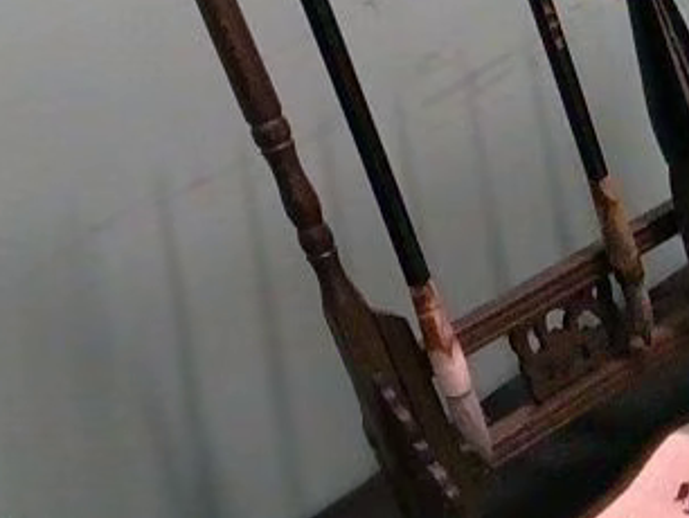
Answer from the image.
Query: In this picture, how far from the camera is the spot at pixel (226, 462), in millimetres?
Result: 407
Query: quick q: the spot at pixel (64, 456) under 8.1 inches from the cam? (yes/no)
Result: No
